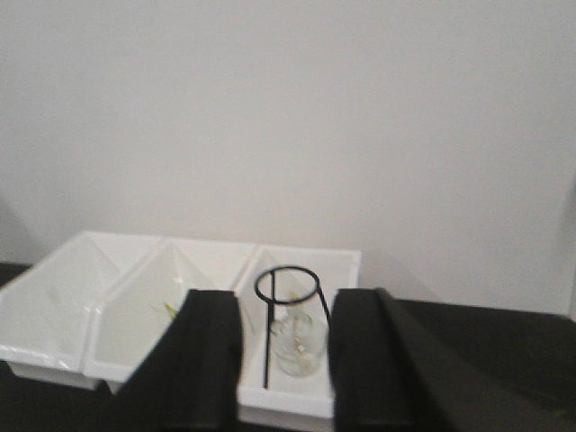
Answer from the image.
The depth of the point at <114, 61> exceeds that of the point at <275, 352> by 12.6 cm.
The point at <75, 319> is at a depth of 69.8 cm.
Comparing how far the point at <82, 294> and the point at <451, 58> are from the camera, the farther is the point at <82, 294>.
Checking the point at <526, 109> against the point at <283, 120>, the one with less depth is the point at <526, 109>.
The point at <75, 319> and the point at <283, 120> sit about 44.5 cm from each other.
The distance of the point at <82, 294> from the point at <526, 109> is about 70.5 cm.
